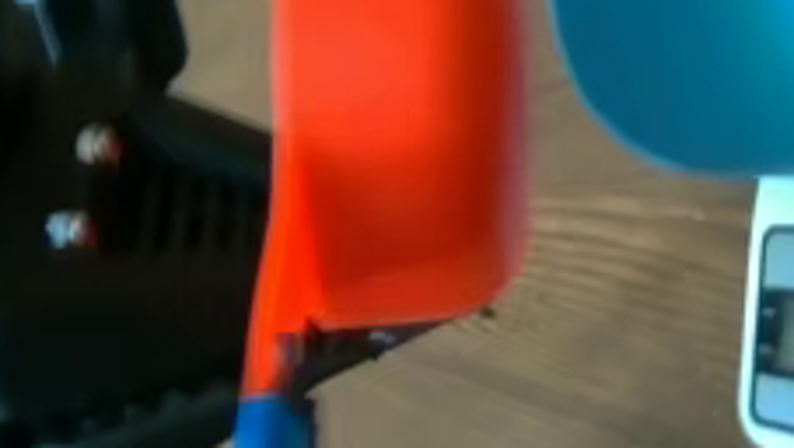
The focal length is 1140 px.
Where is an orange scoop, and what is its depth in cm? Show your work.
Location: (400, 169)
Opposite edges: (278, 129), (522, 146)
Span in the image = sqrt((522 - 278)^2 + (146 - 129)^2) = 245 px
Physical span: about 3.0 cm
Depth = focal length * physical span / span in the image = 1140 * 3.0 / 245 = 14.0 cm
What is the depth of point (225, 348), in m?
0.165
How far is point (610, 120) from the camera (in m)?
0.257
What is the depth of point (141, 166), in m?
0.181
